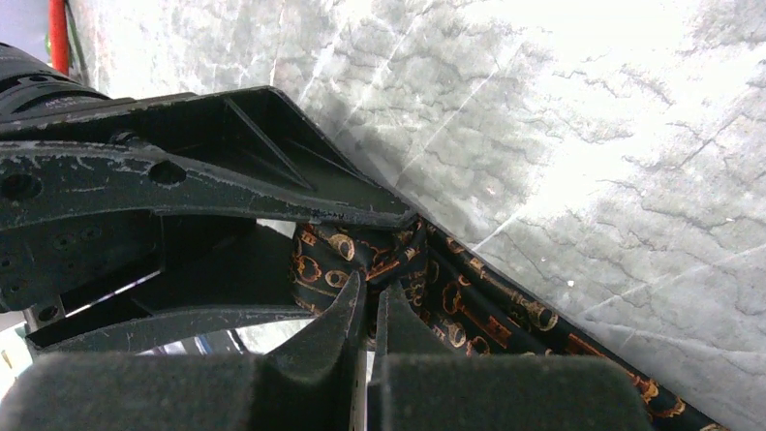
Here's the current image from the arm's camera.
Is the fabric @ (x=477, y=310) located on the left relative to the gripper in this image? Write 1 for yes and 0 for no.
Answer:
0
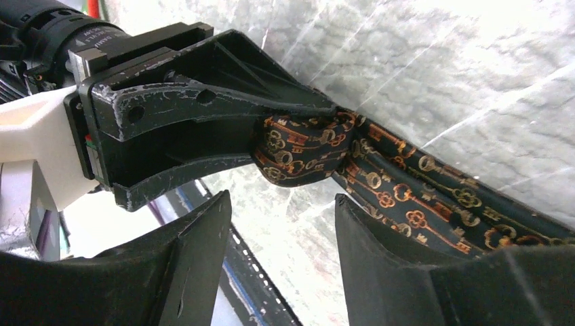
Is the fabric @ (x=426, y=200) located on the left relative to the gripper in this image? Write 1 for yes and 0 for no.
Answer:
0
